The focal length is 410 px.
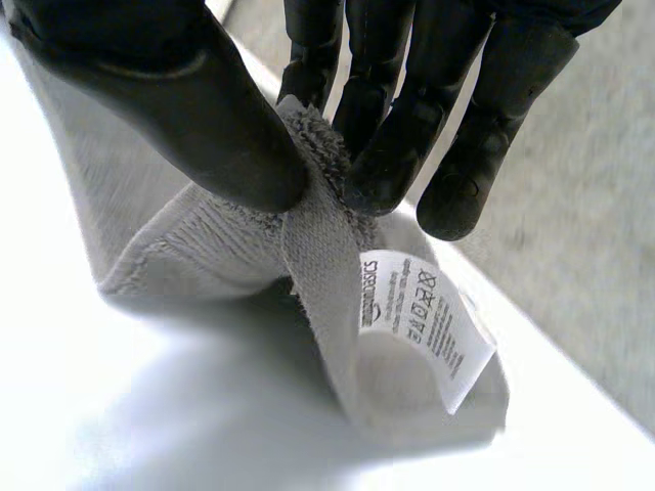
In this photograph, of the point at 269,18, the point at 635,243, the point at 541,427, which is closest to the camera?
the point at 541,427

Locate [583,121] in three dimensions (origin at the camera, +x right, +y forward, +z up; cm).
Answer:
(33.1, 50.9, 15.4)

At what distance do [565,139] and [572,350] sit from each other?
27.7 cm

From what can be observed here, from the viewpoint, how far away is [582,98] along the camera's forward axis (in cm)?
50.9

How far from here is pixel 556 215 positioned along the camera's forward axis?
1.745 ft

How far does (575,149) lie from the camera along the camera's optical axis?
516 mm

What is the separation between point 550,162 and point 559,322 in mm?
215

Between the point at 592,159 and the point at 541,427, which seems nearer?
the point at 541,427

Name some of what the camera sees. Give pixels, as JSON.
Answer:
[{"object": "grey cloth", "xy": [316, 256]}, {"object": "white care label", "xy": [424, 323]}]

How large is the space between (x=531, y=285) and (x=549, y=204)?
0.373 feet

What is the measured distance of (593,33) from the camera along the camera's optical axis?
0.501 meters

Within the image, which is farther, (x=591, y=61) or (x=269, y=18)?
(x=269, y=18)

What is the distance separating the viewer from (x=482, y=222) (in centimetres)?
58.9

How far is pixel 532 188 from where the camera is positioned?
1.800 feet

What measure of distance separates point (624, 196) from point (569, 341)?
0.641ft

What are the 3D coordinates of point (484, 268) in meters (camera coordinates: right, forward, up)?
(0.235, 0.590, -0.039)

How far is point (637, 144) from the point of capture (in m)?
0.478

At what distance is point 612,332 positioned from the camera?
49.9cm
